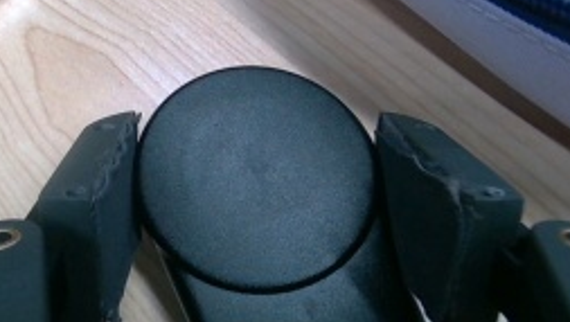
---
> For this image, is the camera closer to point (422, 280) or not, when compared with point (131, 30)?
yes
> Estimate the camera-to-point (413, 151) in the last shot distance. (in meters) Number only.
0.084
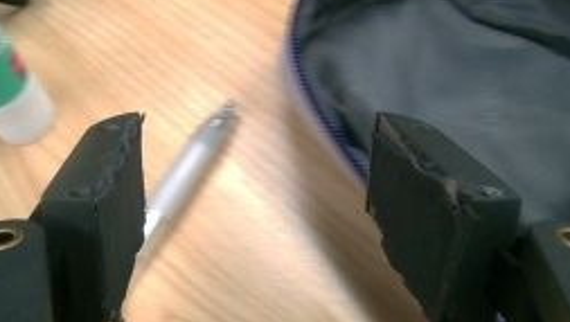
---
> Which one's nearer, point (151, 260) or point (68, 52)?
point (151, 260)
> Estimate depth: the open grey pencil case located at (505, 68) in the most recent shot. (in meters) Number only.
0.189
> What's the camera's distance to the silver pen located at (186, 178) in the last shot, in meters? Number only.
0.171
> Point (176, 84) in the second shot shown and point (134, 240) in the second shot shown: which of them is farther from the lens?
point (176, 84) in the second shot shown
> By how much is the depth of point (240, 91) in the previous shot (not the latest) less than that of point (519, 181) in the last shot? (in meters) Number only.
0.070
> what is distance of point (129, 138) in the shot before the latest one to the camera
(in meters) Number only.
0.086
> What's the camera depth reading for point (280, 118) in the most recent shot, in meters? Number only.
0.192
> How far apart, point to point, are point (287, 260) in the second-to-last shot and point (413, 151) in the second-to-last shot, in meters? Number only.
0.027
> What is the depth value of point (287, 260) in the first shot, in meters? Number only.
0.084
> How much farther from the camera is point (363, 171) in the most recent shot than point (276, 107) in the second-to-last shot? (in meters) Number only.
0.038
